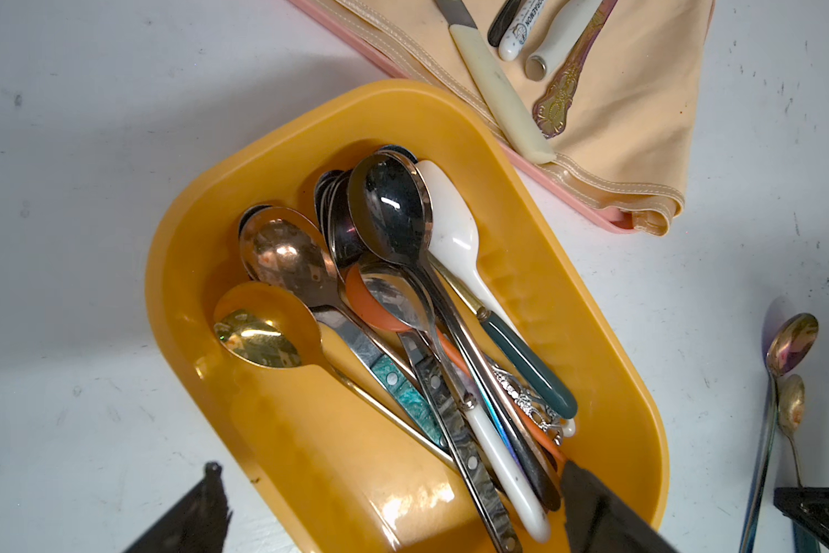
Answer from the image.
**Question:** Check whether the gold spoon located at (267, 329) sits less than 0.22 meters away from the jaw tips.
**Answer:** yep

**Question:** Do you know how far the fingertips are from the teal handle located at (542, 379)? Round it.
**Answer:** About 0.15 meters from the teal handle located at (542, 379).

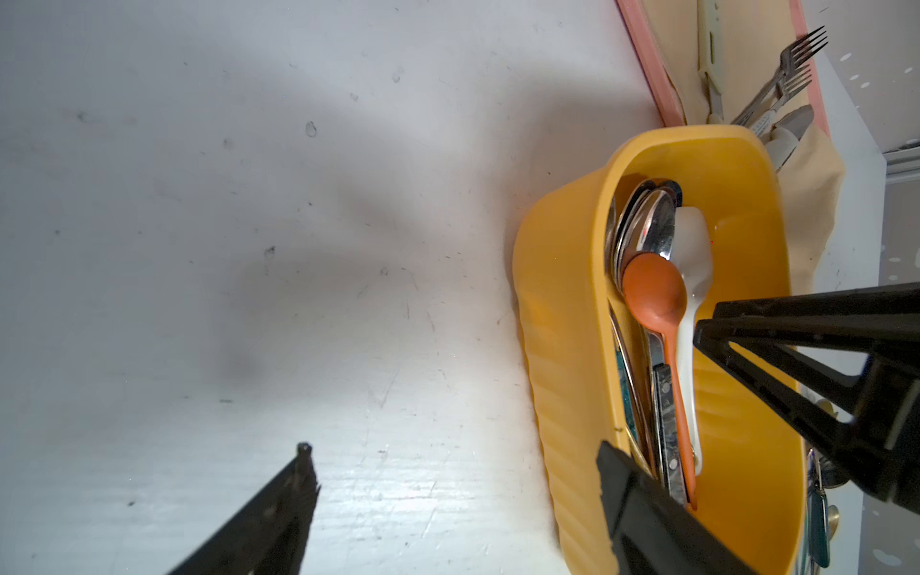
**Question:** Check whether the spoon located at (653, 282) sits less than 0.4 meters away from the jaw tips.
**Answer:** yep

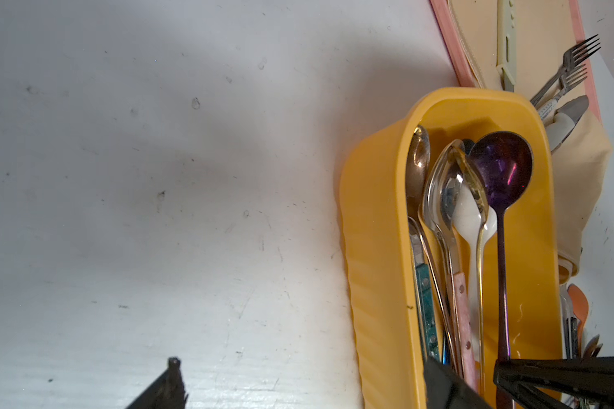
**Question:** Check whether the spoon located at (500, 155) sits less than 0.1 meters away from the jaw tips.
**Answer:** nope

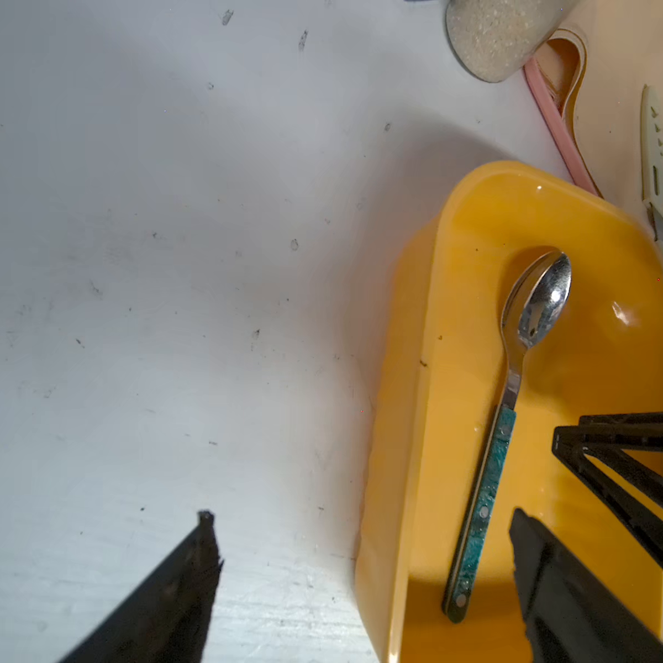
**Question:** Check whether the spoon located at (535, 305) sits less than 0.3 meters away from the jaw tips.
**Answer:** yep

